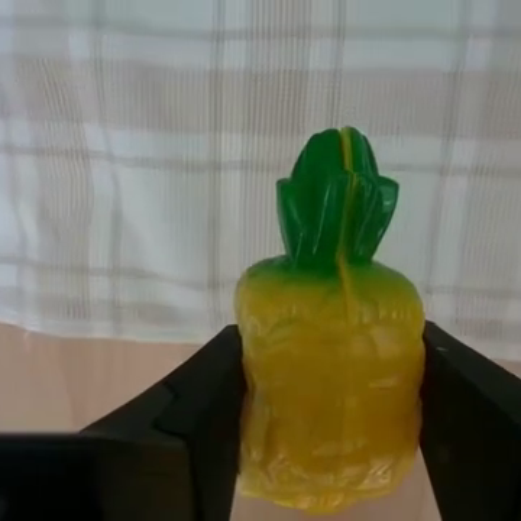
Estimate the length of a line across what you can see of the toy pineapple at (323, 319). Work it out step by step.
Real size ≈ 3.5 cm
Edge pixels: (238, 322), (423, 317)
Apparent size = √((423 - 238)² + (322 - 317)²) = 185 px
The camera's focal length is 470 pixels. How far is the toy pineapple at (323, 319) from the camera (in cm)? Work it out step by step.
Distance = focal length × real size / apparent size = 470 × 3.5 / 185 = 8.9 cm
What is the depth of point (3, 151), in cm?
15.6
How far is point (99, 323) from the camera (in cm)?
16.5
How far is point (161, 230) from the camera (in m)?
0.15
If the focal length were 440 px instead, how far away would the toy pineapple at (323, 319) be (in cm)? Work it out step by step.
Distance = focal length × real size / apparent size = 440 × 3.5 / 185 = 8.3 cm
